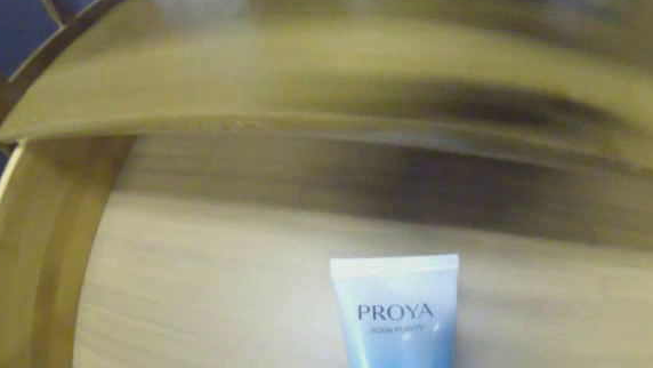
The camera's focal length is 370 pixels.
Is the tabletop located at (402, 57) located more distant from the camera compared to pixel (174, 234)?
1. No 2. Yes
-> 1.
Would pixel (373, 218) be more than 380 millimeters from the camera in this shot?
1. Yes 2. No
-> 2.
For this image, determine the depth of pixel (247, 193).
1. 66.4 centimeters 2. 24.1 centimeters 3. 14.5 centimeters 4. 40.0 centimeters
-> 2.
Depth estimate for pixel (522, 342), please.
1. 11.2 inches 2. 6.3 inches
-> 2.
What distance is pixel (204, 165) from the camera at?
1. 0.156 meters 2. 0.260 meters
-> 2.
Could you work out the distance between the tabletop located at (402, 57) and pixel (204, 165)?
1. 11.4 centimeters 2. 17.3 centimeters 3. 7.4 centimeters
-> 2.
